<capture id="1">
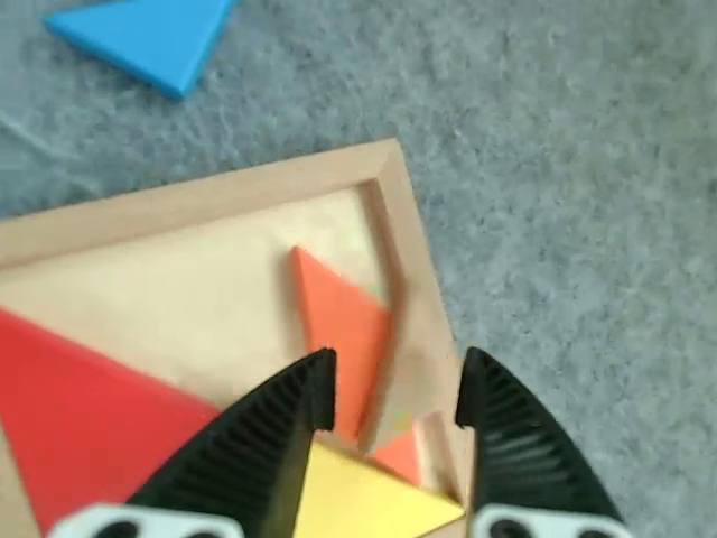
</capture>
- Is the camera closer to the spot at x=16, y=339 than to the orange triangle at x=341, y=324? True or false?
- True.
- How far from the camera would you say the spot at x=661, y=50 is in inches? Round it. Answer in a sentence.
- The spot at x=661, y=50 sits about 7 inches away.
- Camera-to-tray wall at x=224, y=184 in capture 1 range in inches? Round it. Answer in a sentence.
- It's about 5 inches away.
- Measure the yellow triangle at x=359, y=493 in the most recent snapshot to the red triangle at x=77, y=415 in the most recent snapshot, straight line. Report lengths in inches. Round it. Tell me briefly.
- roughly 3 inches
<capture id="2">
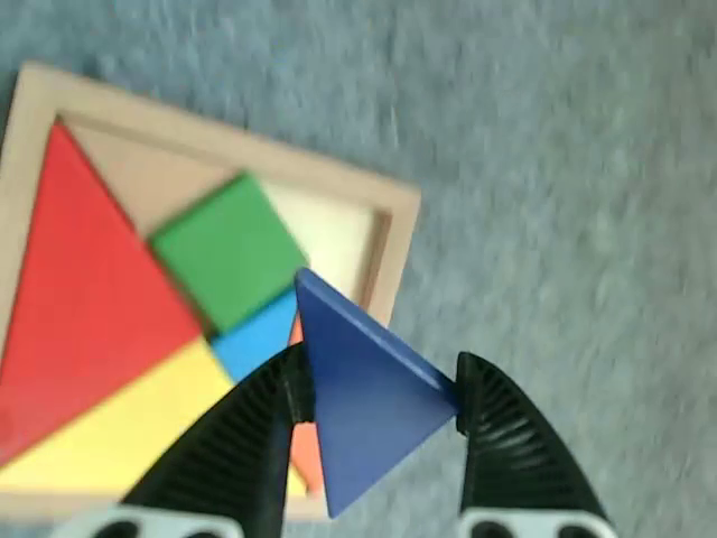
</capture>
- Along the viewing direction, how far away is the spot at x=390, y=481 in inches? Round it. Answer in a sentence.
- The camera is 8 inches from the spot at x=390, y=481.
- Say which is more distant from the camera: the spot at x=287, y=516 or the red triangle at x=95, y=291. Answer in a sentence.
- The spot at x=287, y=516 is further away.
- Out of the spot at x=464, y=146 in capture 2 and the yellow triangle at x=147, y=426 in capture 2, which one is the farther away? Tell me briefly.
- The spot at x=464, y=146 in capture 2.
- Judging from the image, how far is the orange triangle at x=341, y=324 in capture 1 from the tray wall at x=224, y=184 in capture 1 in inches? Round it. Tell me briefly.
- Approximately 2 inches.
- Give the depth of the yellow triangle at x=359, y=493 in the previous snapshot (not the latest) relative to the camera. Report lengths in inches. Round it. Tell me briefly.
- Maybe 5 inches.
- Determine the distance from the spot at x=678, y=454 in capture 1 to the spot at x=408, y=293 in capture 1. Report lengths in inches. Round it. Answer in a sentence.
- That's roughly 5 inches.
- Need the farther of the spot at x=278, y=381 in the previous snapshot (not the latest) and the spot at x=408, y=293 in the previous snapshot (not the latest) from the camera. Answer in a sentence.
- The spot at x=408, y=293 in the previous snapshot (not the latest) sits farther back.
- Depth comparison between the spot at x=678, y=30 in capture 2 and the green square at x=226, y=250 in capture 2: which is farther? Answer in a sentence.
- The spot at x=678, y=30 in capture 2 is farther.
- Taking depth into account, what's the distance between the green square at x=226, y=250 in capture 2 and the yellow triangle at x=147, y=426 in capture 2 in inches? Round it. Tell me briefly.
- Best guess: 2 inches.
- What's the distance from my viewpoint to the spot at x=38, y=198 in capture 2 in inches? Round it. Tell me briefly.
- Close to 5 inches.
